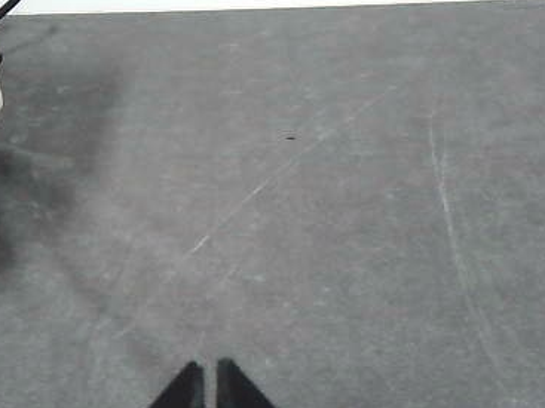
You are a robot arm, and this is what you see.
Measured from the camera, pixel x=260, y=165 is 418 millimeters away.
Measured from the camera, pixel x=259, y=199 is 386 millimeters away.
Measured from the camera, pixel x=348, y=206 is 382 millimeters away.
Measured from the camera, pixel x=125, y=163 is 415 millimeters away.
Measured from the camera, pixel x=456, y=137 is 457 millimeters away.
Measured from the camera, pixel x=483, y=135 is 460 millimeters away.
